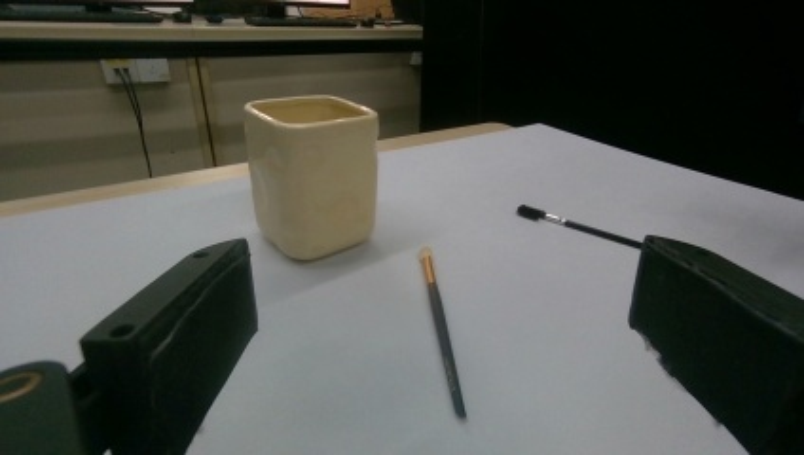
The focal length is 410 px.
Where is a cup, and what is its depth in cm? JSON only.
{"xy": [311, 133], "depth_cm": 27.1}
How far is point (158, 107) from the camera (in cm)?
130.6
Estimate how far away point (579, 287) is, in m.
0.316
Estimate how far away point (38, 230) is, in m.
0.344
